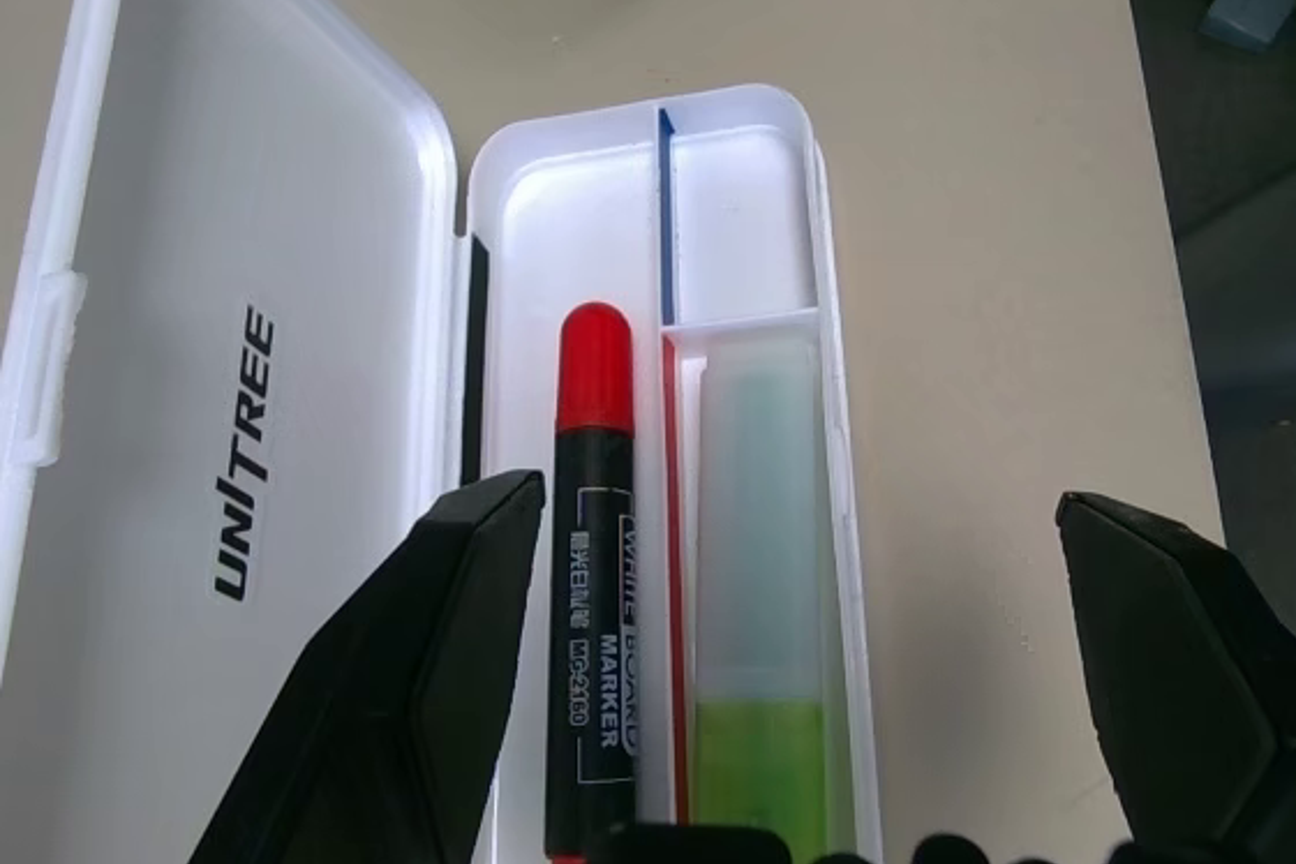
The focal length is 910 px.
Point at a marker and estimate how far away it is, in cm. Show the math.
Position in the image: (592, 590)
Edges: (552, 592), (633, 594)
Size in pixels = sqrt((633 - 552)^2 + (594 - 592)^2) = 81 px
Real size: about 1.7 cm
Depth = focal length * real size / size in pixels = 910 * 1.7 / 81 = 19.1 cm
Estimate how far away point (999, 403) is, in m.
0.199
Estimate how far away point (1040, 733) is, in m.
0.179
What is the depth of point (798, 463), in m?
0.198
